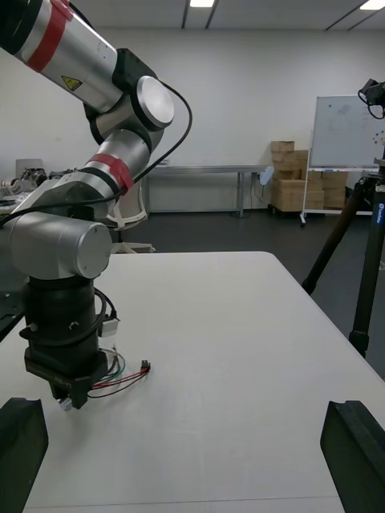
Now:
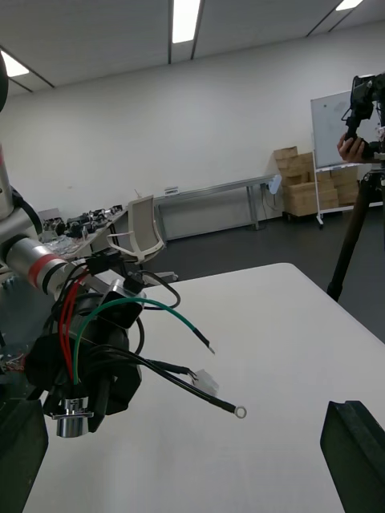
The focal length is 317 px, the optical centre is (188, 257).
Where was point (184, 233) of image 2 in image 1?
[167, 208]
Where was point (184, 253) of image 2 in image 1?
[165, 228]
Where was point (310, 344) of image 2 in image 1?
[280, 333]
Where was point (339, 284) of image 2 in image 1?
[314, 281]
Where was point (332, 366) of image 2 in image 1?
[299, 357]
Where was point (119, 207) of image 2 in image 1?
hidden
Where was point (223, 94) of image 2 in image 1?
[231, 73]
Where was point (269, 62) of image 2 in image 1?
[284, 49]
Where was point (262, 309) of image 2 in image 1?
[238, 292]
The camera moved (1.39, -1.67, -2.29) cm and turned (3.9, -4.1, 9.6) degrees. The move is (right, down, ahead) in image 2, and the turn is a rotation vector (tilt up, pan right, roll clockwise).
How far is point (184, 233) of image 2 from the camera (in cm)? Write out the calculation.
Same point in image 1: (167, 208)
Lens distortion: small
With the camera's turn undone = (167, 208) rotated by (-3.9, 4.1, -9.6) degrees = (184, 232)
Disparity in y = 232 - 233 = -1 px, too small to triangulate
Estimated depth ≈ 558.8 cm
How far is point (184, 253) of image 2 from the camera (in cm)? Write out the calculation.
Same point in image 1: (165, 228)
Lens distortion: small
With the camera's turn undone = (165, 228) rotated by (-3.9, 4.1, -9.6) degrees = (185, 252)
Disparity in x = 185 - 184 = 1 px, too small to triangulate
Estimated depth ≈ 471.2 cm
